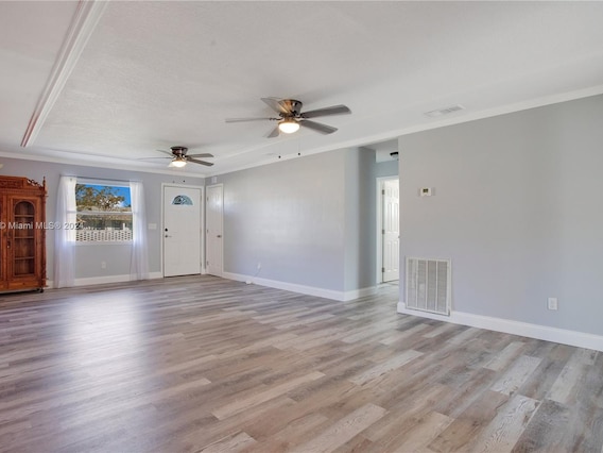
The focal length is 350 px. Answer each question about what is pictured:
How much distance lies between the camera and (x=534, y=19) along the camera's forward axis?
2.40 metres

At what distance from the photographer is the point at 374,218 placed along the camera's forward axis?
20.8 ft

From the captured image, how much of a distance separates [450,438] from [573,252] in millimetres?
2680

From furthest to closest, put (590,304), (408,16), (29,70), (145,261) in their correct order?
(145,261), (590,304), (29,70), (408,16)

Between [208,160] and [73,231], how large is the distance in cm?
308

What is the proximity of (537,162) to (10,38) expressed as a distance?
16.2 feet

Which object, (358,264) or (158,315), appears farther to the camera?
(358,264)

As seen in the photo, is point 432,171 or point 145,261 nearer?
point 432,171

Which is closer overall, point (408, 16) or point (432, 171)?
point (408, 16)

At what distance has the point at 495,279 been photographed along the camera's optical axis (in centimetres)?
417

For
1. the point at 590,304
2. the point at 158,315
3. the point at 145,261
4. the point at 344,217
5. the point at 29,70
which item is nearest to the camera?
the point at 29,70

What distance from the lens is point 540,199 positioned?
386 centimetres

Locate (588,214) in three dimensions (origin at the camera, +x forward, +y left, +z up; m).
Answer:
(3.59, -2.86, 0.12)

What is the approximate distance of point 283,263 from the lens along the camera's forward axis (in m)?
6.75

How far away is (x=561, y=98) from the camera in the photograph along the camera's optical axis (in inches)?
146

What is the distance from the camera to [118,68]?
9.67 ft

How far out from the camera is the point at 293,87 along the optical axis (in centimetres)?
341

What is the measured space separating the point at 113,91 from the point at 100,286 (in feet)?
15.8

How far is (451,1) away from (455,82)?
4.38 feet

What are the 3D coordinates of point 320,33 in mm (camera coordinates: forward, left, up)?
(2494, -129, 1376)

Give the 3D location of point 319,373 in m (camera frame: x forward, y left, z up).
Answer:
(2.90, -0.14, -1.22)

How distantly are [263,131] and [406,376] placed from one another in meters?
3.64

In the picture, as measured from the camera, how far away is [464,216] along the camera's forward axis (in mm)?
4418
